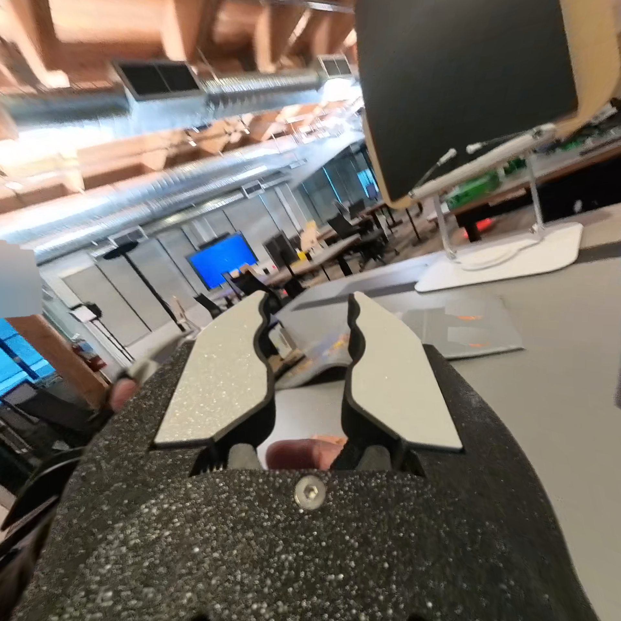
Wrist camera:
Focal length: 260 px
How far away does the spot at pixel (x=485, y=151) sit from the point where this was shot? 41.8 cm.
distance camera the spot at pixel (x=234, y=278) 267.0 cm.
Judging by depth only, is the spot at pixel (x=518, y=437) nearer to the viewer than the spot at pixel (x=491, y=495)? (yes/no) No.
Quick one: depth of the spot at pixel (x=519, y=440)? 19.5 cm.
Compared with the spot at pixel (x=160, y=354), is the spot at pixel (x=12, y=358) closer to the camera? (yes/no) No.
